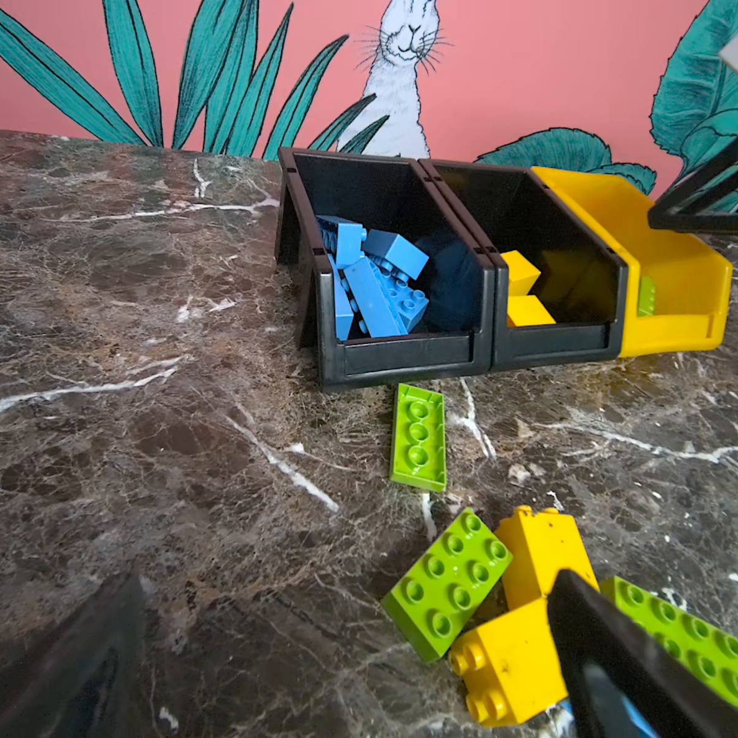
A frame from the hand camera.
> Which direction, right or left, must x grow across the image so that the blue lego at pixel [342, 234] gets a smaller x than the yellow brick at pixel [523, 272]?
Right.
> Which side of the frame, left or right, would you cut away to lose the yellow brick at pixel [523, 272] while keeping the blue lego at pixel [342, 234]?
Right.
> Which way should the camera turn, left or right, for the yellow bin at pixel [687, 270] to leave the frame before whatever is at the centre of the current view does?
Left.
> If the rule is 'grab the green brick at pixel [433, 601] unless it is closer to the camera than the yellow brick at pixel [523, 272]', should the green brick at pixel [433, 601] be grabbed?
No.
